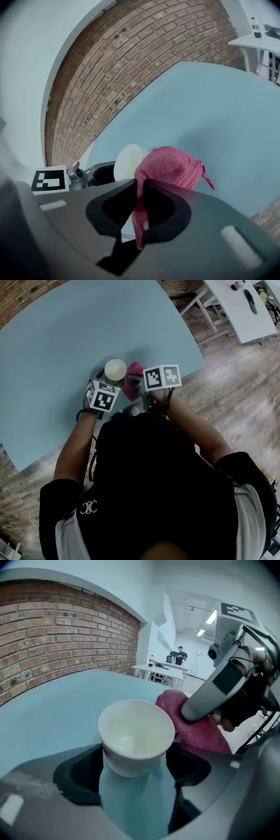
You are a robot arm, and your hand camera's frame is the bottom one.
Calculate the distance from the cloth at (198, 726) to the point at (197, 639). In inches, please.

227.1 in

Does the point at (170, 649) appear deeper in the image than the point at (111, 707)?

yep

Find the depth of the cloth at (198, 726). In inches, please.

3.1 in

The point at (110, 637) or the point at (175, 664): which one is nearer the camera?

the point at (110, 637)

The point at (197, 639) and the point at (96, 656): which of them is farther from the lens?

the point at (197, 639)

